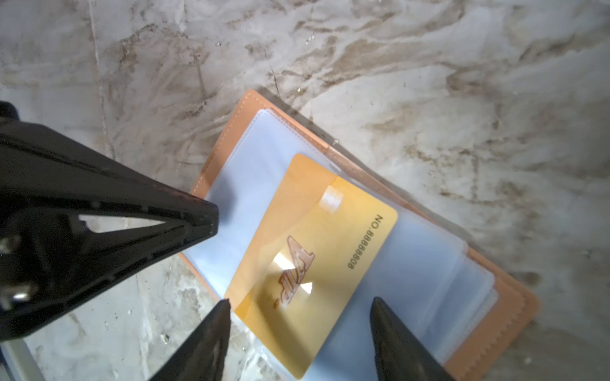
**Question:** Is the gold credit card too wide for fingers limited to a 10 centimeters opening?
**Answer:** nope

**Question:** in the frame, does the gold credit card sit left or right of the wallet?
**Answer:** left

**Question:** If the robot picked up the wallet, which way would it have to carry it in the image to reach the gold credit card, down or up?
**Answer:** up

